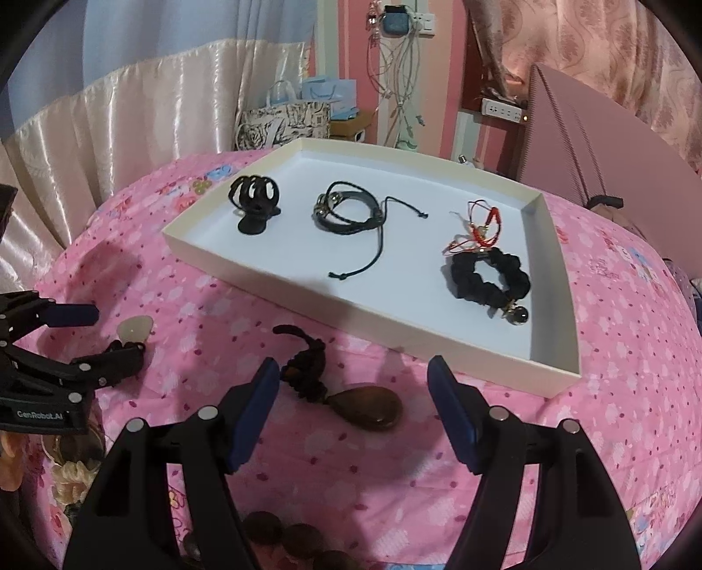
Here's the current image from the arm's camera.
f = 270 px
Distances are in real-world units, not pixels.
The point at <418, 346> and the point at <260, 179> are 19.1 centimetres apart.
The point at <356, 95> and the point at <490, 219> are 87.5 centimetres apart.
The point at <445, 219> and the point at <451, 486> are 22.9 centimetres apart.
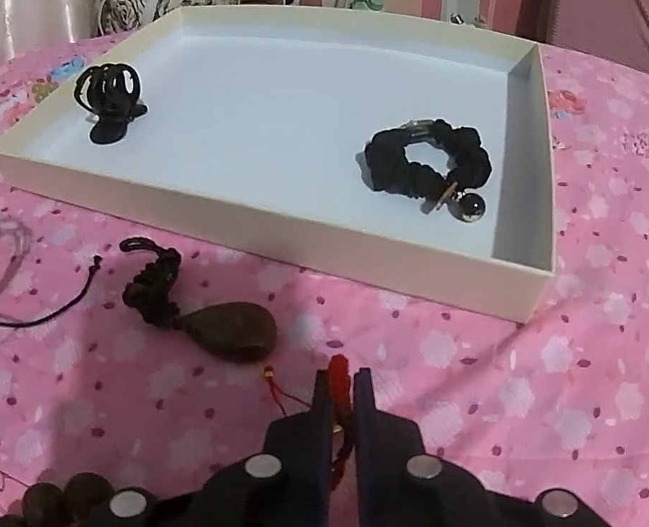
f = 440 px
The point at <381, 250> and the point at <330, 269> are 2.9 centimetres apart.
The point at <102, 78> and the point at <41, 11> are 40.1 centimetres apart.
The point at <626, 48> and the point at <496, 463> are 97.3 centimetres apart.
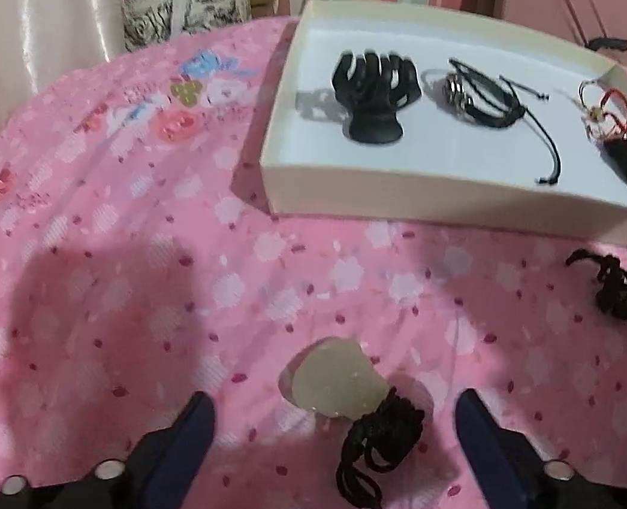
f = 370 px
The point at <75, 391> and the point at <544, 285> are 21.7 centimetres apart.
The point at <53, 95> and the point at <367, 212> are 35.2 centimetres apart.
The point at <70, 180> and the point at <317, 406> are 20.3 centimetres apart.
